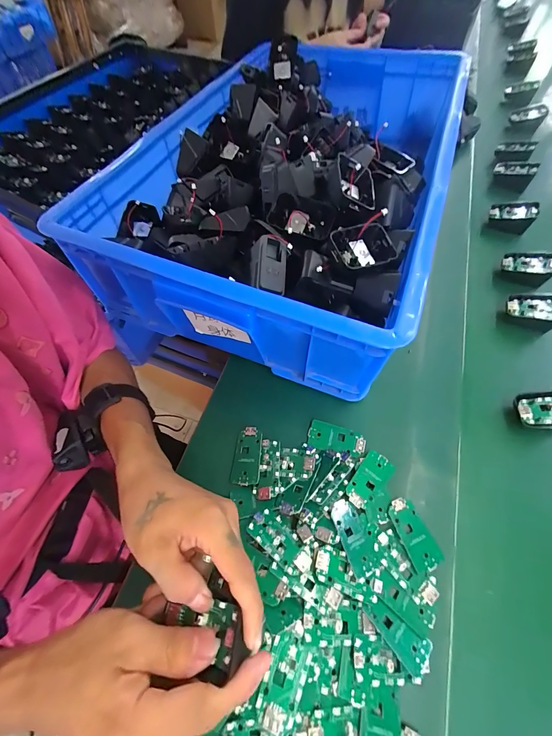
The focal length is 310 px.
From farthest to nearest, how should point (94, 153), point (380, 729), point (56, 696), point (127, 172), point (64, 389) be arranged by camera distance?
point (94, 153), point (127, 172), point (64, 389), point (380, 729), point (56, 696)

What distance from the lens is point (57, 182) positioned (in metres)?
0.61

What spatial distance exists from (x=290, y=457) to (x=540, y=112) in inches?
38.37

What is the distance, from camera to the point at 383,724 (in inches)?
9.30

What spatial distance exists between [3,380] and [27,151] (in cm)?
65.4

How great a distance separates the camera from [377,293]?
30.1 cm

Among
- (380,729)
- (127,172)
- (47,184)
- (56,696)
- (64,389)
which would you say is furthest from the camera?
(47,184)

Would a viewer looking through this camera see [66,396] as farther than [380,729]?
Yes

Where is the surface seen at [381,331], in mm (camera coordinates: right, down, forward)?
(87, -30, 255)

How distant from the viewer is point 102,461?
15.90 inches

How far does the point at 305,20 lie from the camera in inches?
32.33

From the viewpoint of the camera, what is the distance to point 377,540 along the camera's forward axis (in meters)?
0.30

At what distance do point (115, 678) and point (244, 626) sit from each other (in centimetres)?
7.7

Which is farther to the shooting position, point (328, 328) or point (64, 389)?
point (64, 389)

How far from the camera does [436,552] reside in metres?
0.30

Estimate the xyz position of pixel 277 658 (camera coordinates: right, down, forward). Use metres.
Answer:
(0.001, 0.229, 0.243)

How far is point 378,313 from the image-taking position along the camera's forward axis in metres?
0.31

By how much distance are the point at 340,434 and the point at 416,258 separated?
200mm

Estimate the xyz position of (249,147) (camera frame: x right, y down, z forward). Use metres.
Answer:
(-0.041, -0.342, 0.477)

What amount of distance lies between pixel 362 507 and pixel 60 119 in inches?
38.44

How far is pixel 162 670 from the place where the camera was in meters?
0.19

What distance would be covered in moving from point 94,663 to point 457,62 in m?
0.92

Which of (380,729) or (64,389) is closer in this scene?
(380,729)
